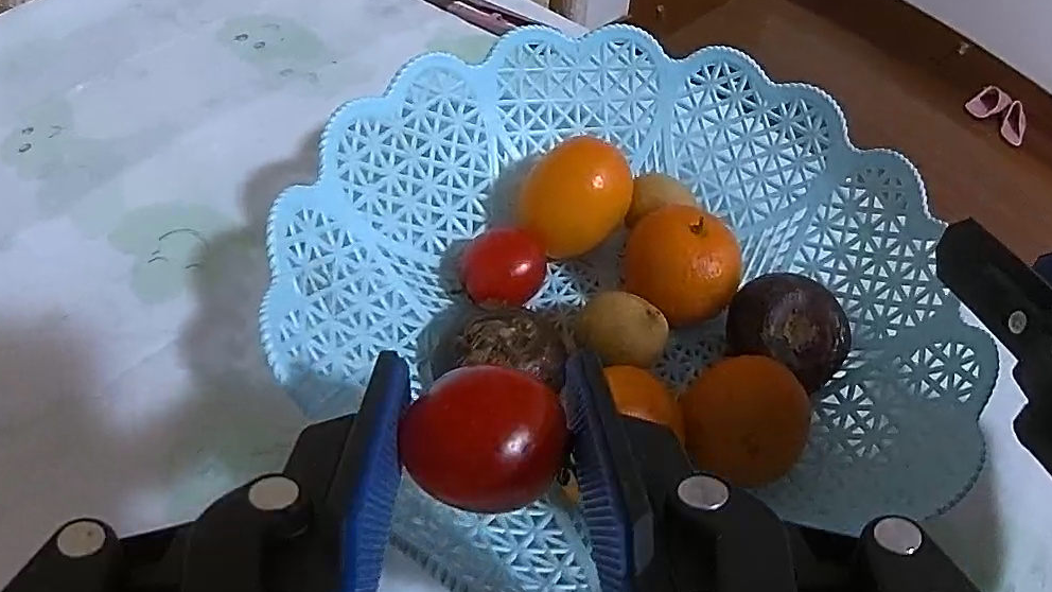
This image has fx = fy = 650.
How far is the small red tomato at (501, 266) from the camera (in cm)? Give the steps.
True size ≈ 2.8 cm
Edges: (460, 264), (547, 269)
Size in pixels = √((547 − 460)² + (269 − 264)²) = 87 px
Distance from the camera = focal length × true size ÷ size in pixels = 650 × 2.8 ÷ 87 = 20.9 cm
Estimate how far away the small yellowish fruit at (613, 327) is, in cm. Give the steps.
True size ≈ 2.8 cm
Edges: (581, 311), (664, 353)
Size in pixels = √((664 − 581)² + (353 − 311)²) = 93 px
Distance from the camera = focal length × true size ÷ size in pixels = 650 × 2.8 ÷ 93 = 19.6 cm
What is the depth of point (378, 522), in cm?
8.7
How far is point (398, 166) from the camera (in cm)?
21.8
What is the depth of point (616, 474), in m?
0.084
